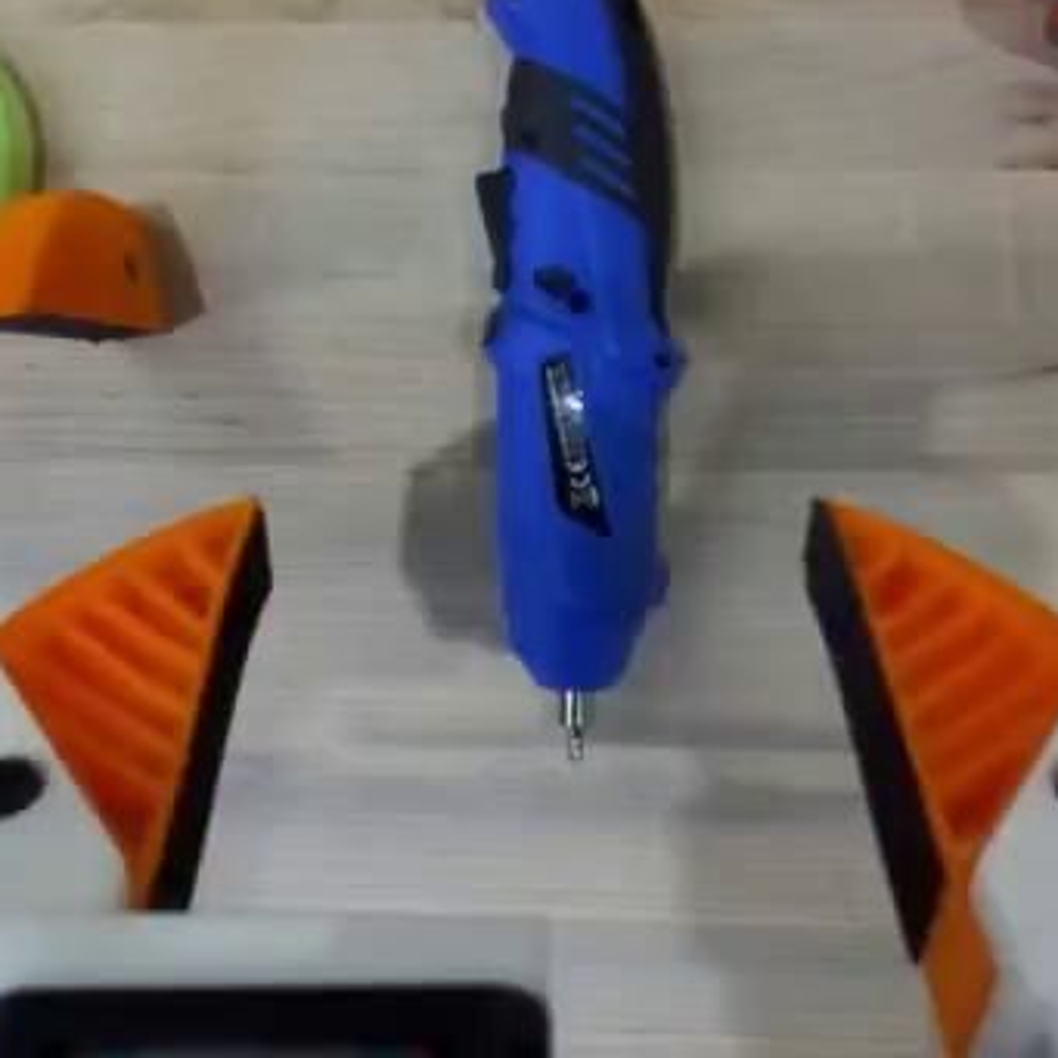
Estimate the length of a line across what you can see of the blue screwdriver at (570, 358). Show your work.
Real size ≈ 5.4 cm
Edge pixels: (488, 361), (680, 355)
Size in pixels = √((680 − 488)² + (361 − 355)²) = 192 px
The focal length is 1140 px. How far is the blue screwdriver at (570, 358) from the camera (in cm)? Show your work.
Distance from the camera = focal length × real size / size in pixels = 1140 × 5.4 / 192 = 32.1 cm
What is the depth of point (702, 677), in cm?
35.8
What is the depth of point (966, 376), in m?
0.345
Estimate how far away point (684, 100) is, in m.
0.343
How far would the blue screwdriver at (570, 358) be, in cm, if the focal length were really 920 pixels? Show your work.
Distance from the camera = focal length × real size / size in pixels = 920 × 5.4 / 192 = 25.9 cm
